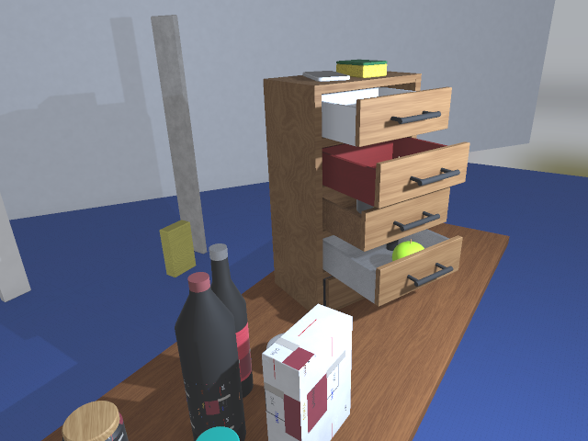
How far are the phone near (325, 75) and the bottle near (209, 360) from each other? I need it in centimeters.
61.1 cm
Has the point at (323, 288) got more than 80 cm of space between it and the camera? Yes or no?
yes
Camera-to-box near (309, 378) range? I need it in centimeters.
61.7 cm
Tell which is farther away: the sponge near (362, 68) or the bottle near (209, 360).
the sponge
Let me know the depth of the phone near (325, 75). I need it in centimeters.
92.0 cm
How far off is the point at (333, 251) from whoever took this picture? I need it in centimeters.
96.0 cm
